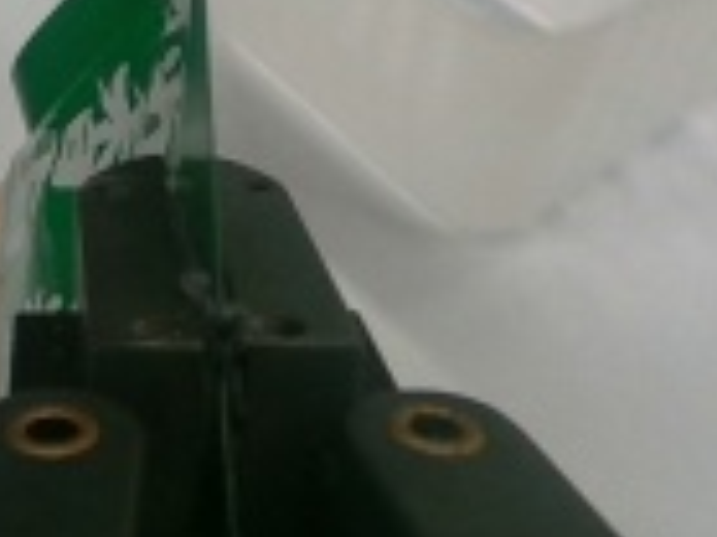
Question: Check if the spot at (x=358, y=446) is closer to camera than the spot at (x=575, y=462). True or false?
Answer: True.

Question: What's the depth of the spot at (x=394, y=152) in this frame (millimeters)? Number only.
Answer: 330

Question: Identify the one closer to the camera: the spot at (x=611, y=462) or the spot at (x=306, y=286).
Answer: spot at (x=306, y=286)

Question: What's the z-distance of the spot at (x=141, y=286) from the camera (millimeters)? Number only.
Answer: 89

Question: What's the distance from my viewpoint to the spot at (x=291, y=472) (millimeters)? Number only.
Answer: 82

